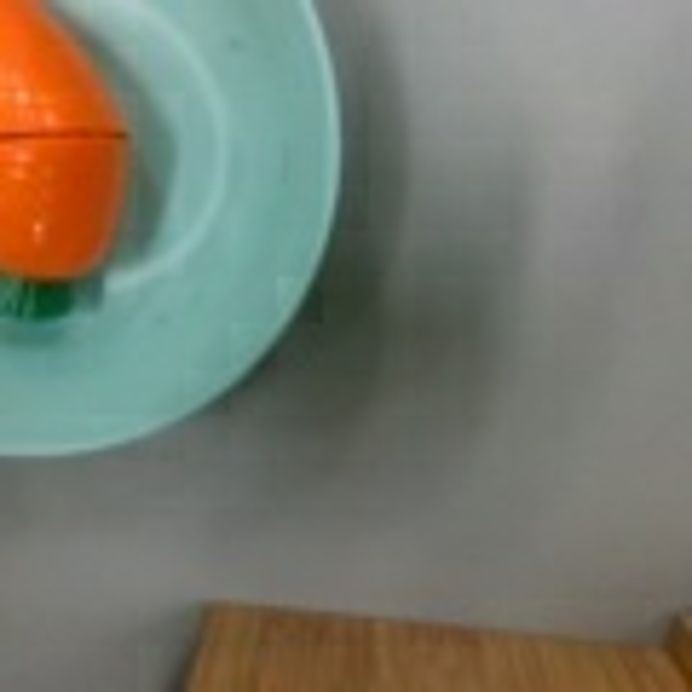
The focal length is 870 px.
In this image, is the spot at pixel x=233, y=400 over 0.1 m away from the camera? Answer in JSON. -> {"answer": true}
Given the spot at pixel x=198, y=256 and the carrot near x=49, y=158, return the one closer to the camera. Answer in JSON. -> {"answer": "carrot near x=49, y=158"}
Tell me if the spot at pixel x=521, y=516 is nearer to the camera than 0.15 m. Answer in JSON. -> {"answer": false}
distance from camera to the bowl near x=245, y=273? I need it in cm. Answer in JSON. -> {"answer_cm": 20.9}
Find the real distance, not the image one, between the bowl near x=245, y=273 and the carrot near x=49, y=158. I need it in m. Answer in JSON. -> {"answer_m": 0.049}
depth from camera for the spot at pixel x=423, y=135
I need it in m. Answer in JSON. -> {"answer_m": 0.221}
